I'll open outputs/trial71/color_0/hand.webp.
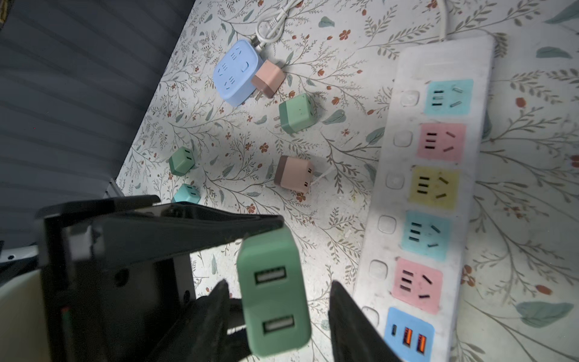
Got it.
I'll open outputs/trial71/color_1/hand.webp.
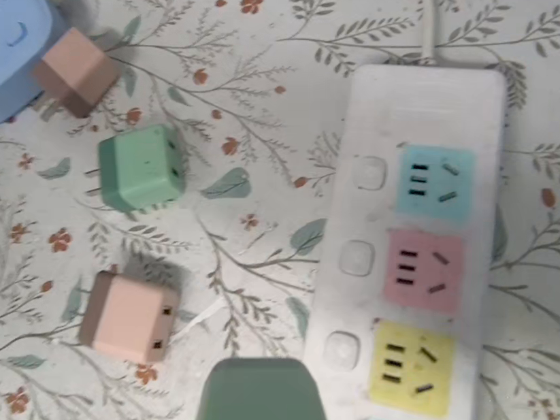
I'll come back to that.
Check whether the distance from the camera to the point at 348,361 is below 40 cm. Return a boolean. True
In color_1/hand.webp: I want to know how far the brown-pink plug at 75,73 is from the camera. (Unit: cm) 30.4
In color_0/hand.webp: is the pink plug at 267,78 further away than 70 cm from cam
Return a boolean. False
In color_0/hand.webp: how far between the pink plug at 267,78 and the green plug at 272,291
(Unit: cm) 31.7
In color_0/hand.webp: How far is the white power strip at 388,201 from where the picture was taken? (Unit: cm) 20.4
